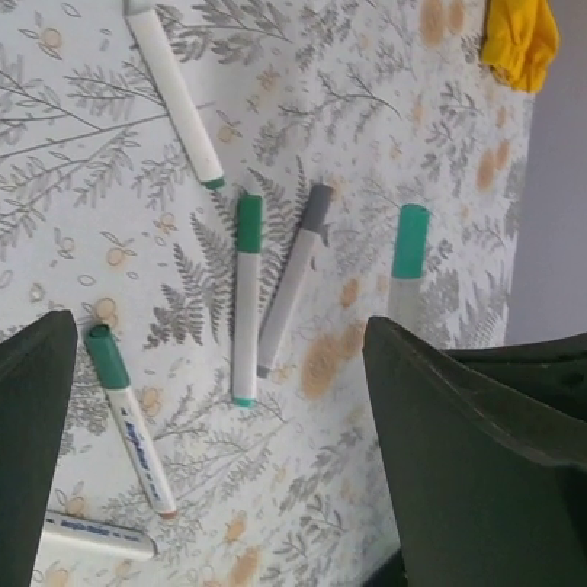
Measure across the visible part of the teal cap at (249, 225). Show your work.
Actual size ~ 3.2 cm
Endpoints: (249, 193), (249, 252)
Size in the image = 252 - 193 = 59 px
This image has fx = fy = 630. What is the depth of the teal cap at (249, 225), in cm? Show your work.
Distance = focal length * actual size / size in the image = 630 * 3.2 / 59 = 34.2 cm
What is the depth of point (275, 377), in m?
0.395
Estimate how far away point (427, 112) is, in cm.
48.3
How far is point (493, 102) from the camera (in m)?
0.571
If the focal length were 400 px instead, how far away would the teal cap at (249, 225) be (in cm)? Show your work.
Distance = focal length * actual size / size in the image = 400 * 3.2 / 59 = 21.7 cm
